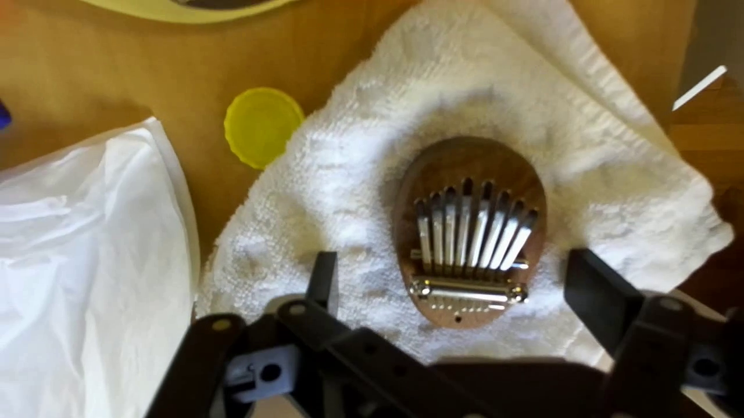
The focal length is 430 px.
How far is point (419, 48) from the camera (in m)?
0.14
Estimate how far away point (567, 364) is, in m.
0.10
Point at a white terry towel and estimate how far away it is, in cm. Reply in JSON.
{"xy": [489, 68], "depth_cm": 13.6}
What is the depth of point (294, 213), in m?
0.16
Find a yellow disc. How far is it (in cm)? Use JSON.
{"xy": [264, 118], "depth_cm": 16.6}
